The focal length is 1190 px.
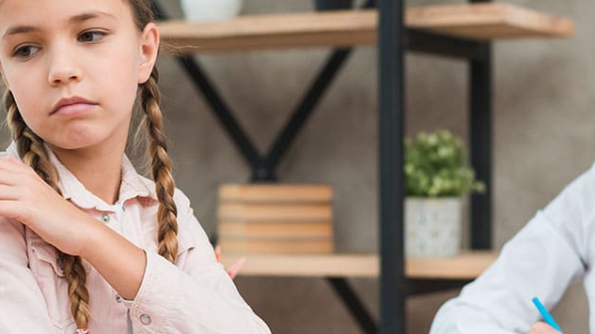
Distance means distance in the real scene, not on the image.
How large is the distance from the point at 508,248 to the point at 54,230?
0.94 m

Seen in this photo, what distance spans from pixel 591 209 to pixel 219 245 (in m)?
1.09

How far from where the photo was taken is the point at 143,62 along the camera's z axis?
1.22m

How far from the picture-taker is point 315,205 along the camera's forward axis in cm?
261

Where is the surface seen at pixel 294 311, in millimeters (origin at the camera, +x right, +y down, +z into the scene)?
(-7, 365, 2988)

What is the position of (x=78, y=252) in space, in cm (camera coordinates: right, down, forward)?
(-19, 8, 105)

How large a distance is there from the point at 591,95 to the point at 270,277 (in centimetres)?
92

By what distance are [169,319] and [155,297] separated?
2cm

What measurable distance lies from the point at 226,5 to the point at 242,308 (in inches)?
62.6

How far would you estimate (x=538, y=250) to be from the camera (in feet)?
5.81

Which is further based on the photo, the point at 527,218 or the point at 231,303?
the point at 527,218

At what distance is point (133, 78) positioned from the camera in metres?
1.17

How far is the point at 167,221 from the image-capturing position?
1.20m

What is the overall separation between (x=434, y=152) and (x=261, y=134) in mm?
677

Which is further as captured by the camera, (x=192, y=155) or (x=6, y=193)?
(x=192, y=155)

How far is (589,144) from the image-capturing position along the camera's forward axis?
104 inches

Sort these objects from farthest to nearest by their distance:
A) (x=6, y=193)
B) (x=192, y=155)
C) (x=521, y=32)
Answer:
(x=192, y=155) > (x=521, y=32) > (x=6, y=193)

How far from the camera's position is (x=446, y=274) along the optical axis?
2.36 metres

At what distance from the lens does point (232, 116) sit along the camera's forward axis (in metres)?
2.95

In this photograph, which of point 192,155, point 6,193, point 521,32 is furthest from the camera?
point 192,155

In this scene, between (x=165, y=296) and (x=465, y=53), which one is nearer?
(x=165, y=296)

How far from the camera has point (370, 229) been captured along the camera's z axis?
2.89m

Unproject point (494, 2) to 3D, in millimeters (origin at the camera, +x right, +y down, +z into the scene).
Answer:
(454, -379, 2725)
